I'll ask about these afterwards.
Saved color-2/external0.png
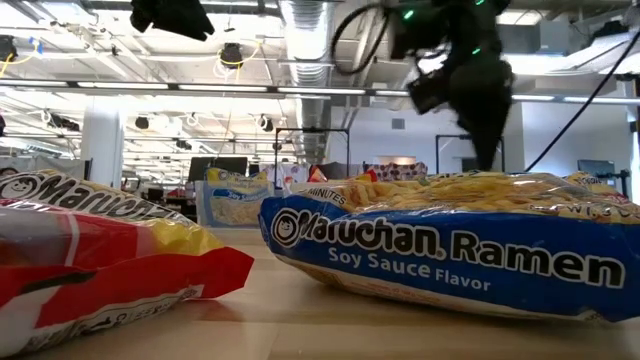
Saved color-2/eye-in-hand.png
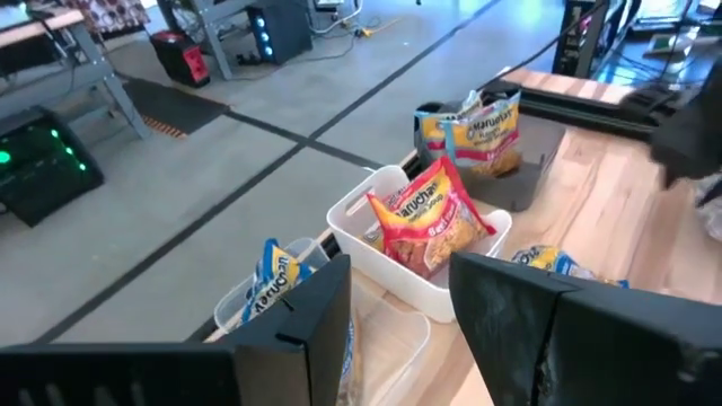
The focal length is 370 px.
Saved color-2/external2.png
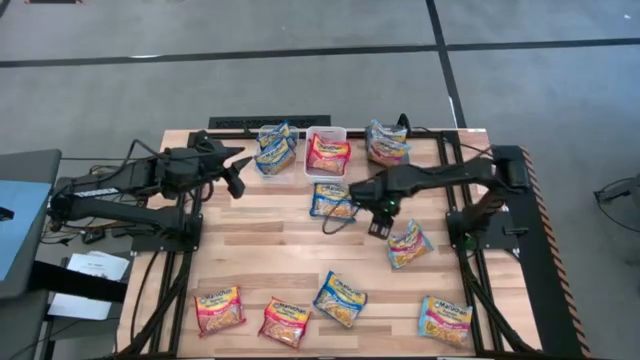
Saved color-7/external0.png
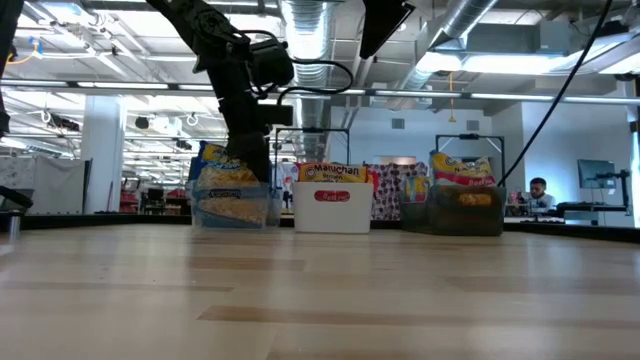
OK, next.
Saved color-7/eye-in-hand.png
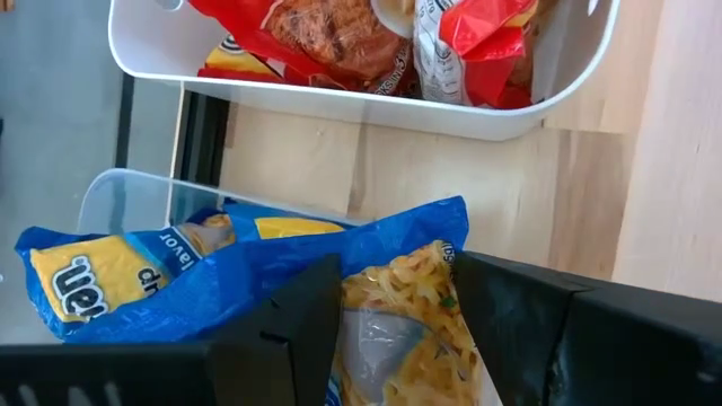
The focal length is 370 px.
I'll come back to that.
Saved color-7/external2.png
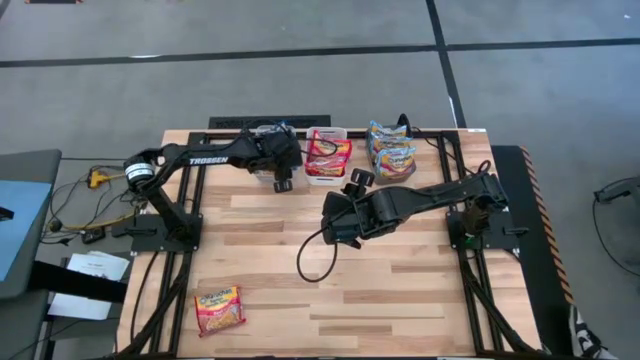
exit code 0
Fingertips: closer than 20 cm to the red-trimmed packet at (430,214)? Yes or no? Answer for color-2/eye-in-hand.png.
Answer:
no
